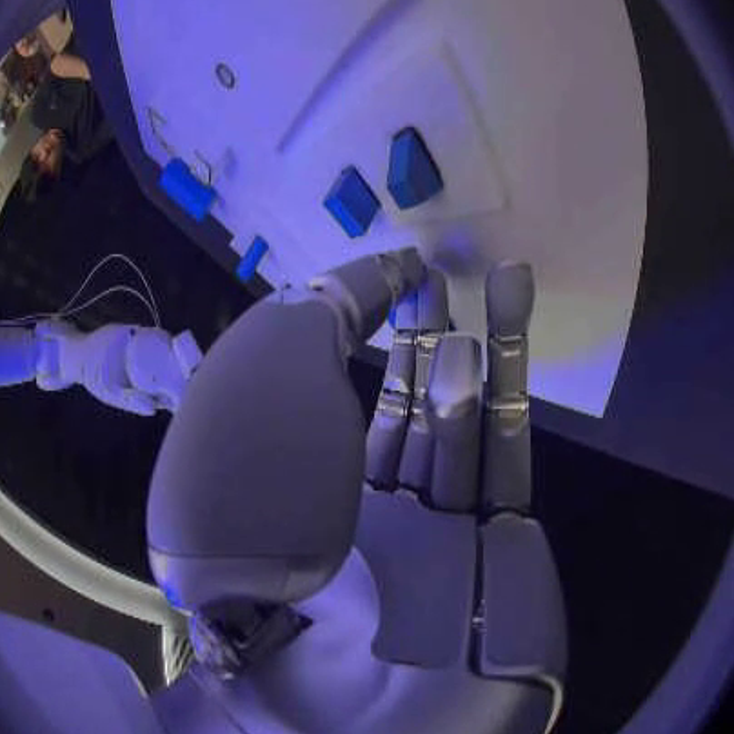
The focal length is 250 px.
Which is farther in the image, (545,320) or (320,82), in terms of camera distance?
(545,320)

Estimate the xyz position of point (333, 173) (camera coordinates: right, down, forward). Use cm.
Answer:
(-1.6, -7.7, 10.6)

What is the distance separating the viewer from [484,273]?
11.2 centimetres

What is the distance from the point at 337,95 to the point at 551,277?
108 mm

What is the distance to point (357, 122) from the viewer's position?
7.7 centimetres

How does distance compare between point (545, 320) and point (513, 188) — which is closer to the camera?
point (513, 188)

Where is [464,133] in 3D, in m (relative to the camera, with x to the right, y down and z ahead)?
(0.033, -0.060, 0.062)

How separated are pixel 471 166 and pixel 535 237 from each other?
0.035 metres

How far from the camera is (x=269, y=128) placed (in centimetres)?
9.3

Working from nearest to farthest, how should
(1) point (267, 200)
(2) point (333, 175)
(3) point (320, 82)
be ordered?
1. (3) point (320, 82)
2. (2) point (333, 175)
3. (1) point (267, 200)

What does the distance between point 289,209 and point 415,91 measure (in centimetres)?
12.1

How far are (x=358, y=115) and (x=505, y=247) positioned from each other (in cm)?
7.5

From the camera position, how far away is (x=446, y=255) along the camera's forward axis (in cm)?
11.7

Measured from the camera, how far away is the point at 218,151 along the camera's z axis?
0.121 m

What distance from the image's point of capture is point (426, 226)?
0.355 ft

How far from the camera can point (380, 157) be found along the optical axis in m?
0.086

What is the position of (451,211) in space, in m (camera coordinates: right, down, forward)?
(0.036, -0.051, 0.091)

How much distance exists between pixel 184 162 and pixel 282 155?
153mm

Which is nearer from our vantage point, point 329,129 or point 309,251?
point 329,129

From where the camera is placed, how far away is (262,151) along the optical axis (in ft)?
0.372

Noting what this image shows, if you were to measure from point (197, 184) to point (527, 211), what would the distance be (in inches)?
10.41

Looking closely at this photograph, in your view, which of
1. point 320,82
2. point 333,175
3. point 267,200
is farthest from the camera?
point 267,200

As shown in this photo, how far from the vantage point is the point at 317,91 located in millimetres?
68
